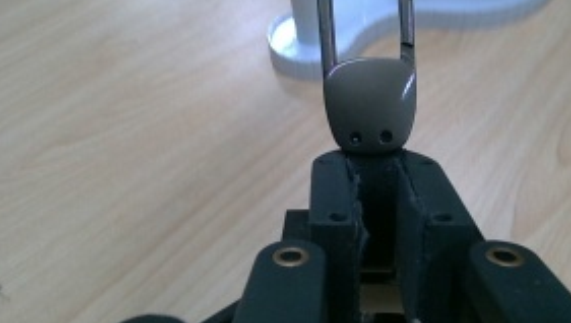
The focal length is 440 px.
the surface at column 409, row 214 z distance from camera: 8.9cm
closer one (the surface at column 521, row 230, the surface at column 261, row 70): The surface at column 521, row 230
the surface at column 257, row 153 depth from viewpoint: 25.5cm
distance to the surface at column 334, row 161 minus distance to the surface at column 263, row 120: -15.8cm
